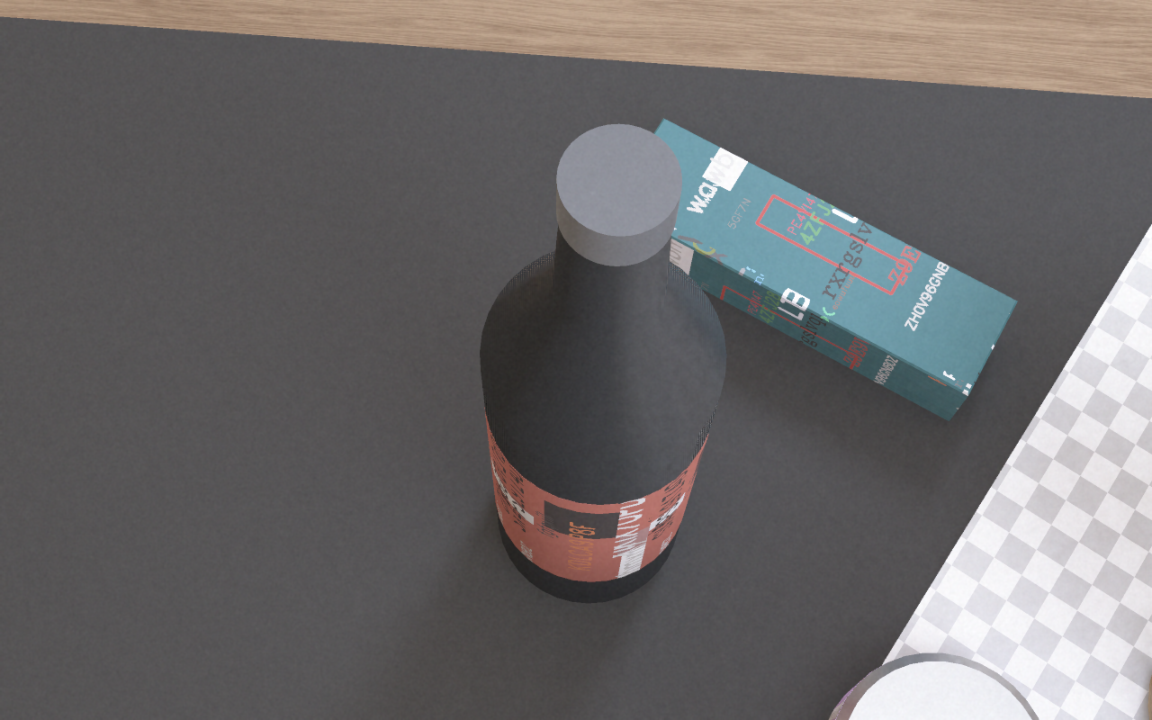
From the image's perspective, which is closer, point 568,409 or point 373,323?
point 568,409

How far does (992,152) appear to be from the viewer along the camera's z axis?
71.4cm

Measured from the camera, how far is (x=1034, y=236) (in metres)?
0.699

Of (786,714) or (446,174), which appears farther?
(446,174)

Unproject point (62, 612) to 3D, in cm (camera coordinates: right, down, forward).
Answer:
(-20.9, 10.3, 63.1)

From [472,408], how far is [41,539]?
187 millimetres

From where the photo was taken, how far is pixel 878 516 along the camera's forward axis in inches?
25.63

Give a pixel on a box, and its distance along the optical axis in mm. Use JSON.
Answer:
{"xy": [831, 278], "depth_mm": 652}

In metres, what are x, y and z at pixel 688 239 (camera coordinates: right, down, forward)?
(0.048, -0.051, 0.658)

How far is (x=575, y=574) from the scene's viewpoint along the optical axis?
58.9 centimetres

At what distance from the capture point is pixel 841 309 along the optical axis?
64.7 cm

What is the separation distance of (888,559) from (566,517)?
188 mm

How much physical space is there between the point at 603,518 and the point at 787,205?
0.689 ft

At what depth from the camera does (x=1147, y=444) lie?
664mm

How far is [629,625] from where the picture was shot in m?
0.633

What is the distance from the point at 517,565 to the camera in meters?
0.634

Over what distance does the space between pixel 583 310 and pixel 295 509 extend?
0.910ft
